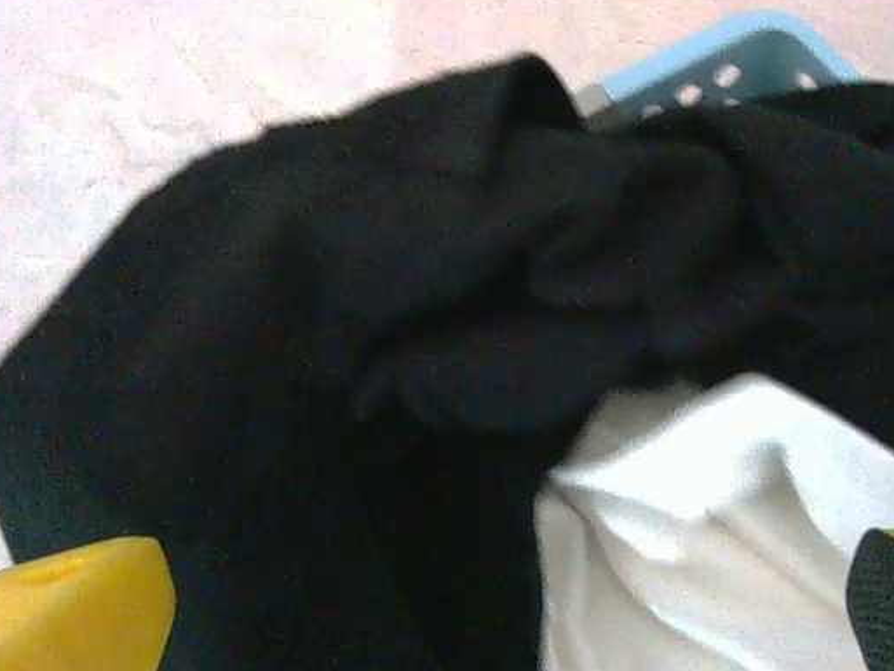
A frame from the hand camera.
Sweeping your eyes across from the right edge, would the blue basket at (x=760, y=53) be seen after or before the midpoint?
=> before
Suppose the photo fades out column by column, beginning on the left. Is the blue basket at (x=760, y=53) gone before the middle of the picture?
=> no
